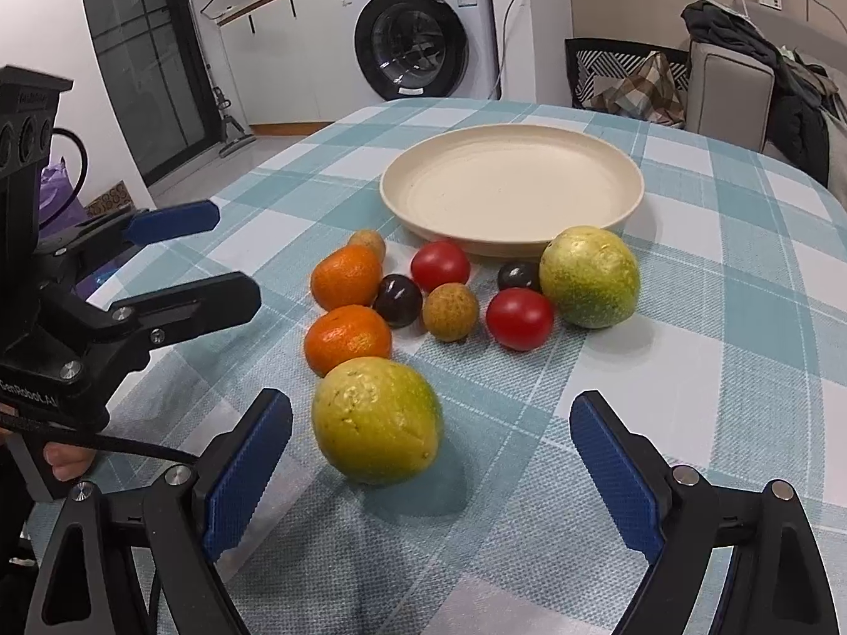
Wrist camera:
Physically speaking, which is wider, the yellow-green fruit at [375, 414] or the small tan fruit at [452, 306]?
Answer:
the yellow-green fruit
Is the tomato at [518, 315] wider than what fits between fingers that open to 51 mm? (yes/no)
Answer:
no
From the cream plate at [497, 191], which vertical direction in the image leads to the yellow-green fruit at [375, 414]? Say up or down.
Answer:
down
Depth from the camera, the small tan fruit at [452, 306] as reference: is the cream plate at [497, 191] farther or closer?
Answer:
farther
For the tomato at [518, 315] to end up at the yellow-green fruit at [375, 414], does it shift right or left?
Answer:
left
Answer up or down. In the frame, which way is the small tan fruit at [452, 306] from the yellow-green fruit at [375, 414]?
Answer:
up
